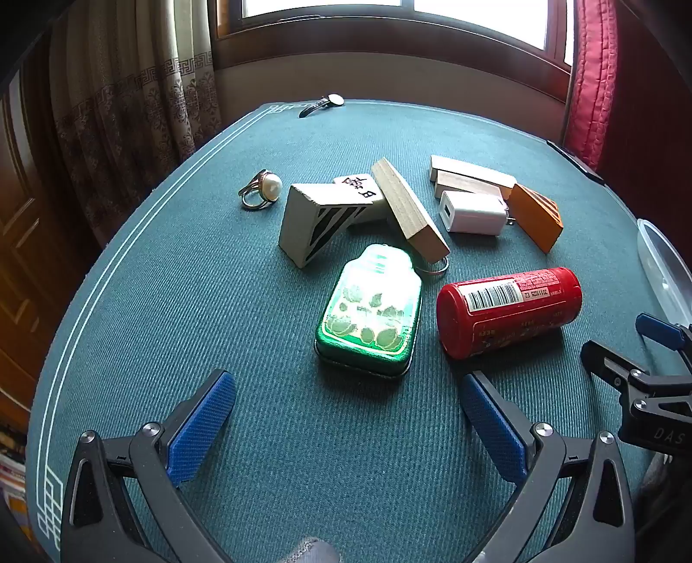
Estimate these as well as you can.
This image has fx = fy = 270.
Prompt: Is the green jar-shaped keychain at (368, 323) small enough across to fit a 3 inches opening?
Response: yes

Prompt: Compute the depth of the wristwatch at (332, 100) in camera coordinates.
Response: around 16 inches

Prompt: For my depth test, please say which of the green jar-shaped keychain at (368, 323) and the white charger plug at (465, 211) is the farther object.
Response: the white charger plug

